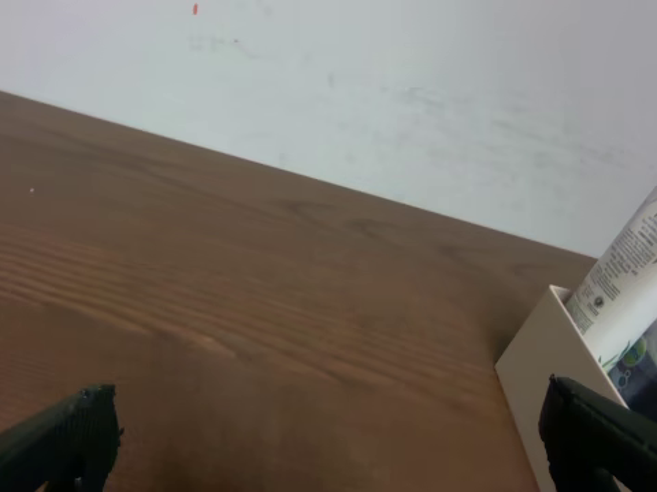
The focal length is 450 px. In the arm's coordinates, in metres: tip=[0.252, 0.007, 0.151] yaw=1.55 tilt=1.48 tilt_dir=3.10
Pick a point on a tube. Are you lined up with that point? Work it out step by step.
Tube: at (653, 260)
Spot straight below the gripper: below the image
Offset right in the image ≈ 0.226 m
Offset up in the image ≈ 0.173 m
Image right, in the arm's axes = (cos(yaw), sin(yaw)) = (cos(1.55), sin(1.55)) = (0.021, 1.000)
Image up, in the arm's axes = (-sin(yaw), cos(yaw)) = (-1.000, 0.021)
Move = offset right * image right + offset up * image up = 0.226 * (0.021, 1.000) + 0.173 * (-1.000, 0.021) = (-0.168, 0.230) m
Goal = tip + move = (0.252, 0.007) + (-0.168, 0.230) = (0.084, 0.237) m
Distance to move = sqrt((-0.168)^2 + 0.230^2) = 0.285 m
Lined up (within 0.02 m)? 0.285 >= 0.02, so no
